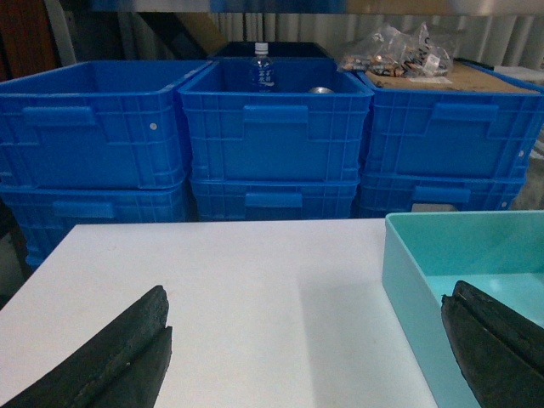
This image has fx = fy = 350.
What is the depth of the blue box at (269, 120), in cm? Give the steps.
Real span ≈ 29.1 cm
Opposite edges: (188, 120), (364, 120)
Span in the image = 364 − 188 = 176 px
Distance from the camera = focal length × real span ÷ span in the image = 350 × 29.1 ÷ 176 = 57.9 cm
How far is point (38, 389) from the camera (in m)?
0.06
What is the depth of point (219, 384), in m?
0.34
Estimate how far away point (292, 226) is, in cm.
59.3
